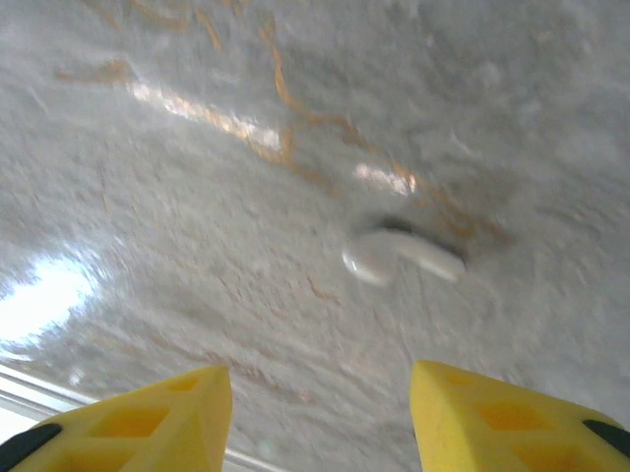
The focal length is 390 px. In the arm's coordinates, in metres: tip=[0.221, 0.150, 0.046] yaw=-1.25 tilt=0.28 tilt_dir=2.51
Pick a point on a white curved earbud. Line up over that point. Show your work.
White curved earbud: pixel (370, 256)
Going straight down, the gripper lands at: (345, 285)
Offset right in the image ≈ 0.008 m
Offset up in the image ≈ 0.020 m
Image right, in the arm's axes = (cos(yaw), sin(yaw)) = (cos(-1.25), sin(-1.25)) = (0.315, -0.949)
Image up, in the arm's axes = (-sin(yaw), cos(yaw)) = (0.949, 0.315)
Move = offset right × image right + offset up × image up = 0.008 × (0.315, -0.949) + 0.020 × (0.949, 0.315) = (0.022, -0.001) m
New position = tip + move = (0.221, 0.150) + (0.022, -0.001) = (0.243, 0.149) m
Length of the move = √(0.022² + (-0.001)²) = 0.022 m
Lined up before moving (within 0.02 m)? 0.022 ≥ 0.02, so no
